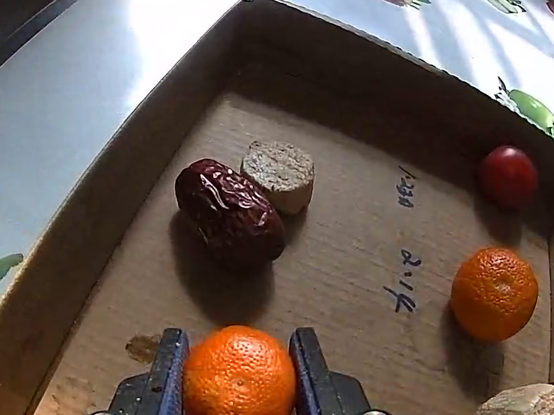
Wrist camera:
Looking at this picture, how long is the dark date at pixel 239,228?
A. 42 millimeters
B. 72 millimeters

A

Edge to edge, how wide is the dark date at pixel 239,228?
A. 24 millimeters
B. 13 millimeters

A

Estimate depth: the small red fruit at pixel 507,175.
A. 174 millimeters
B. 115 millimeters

A

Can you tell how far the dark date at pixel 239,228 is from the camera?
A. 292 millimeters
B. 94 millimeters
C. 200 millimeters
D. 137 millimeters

D

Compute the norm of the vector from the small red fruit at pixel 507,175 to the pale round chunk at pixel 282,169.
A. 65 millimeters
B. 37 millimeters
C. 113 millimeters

C

